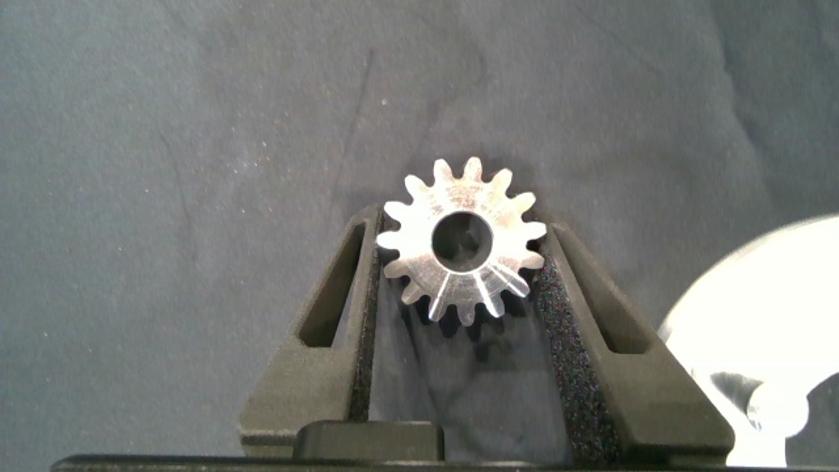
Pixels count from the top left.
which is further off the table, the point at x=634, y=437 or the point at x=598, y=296 the point at x=634, y=437
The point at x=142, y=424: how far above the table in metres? 0.000 m
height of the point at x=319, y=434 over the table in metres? 0.073 m
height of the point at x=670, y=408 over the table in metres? 0.065 m
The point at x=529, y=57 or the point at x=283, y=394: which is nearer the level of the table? the point at x=529, y=57
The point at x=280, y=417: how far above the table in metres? 0.068 m
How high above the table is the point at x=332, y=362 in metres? 0.060 m
